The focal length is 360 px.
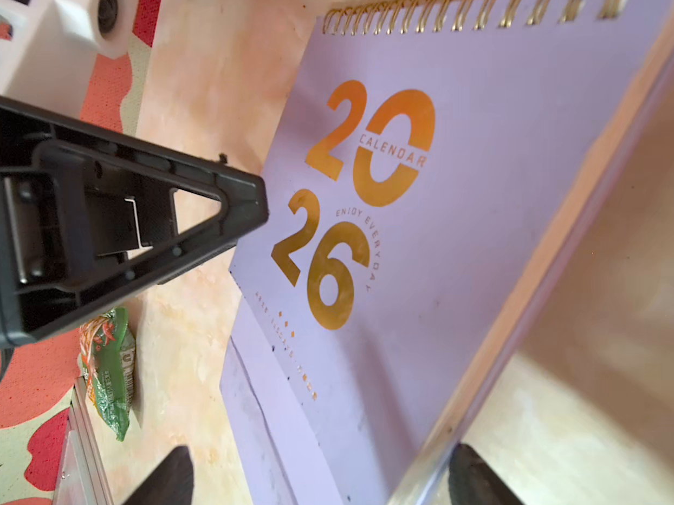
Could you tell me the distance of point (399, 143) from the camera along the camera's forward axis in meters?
0.12

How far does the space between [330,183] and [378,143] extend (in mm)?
28

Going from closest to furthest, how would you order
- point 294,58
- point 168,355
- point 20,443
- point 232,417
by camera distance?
point 294,58
point 232,417
point 168,355
point 20,443

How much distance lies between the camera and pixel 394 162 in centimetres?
12.5

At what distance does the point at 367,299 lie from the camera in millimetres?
130

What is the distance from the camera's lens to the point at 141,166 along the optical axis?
119 mm

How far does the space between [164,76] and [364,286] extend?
0.30 m

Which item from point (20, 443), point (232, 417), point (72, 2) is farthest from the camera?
point (20, 443)

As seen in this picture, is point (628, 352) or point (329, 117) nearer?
point (628, 352)

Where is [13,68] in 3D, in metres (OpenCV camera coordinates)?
(-0.112, -0.059, 0.120)

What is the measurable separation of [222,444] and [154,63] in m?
0.32

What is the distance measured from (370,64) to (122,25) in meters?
0.10

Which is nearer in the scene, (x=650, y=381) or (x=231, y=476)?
(x=650, y=381)

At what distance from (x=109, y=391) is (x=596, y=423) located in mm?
356

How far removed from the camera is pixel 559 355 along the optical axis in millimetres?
115

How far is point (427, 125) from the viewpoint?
115 mm

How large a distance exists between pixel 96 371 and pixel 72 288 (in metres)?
0.25

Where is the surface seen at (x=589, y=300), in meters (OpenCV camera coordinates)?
(0.073, 0.013, 0.111)

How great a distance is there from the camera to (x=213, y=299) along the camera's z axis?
250mm

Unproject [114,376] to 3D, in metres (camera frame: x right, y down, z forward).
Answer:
(-0.205, 0.107, 0.319)

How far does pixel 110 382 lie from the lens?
317 mm

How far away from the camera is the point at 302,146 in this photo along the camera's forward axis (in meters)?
0.17

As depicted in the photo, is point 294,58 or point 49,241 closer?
point 49,241
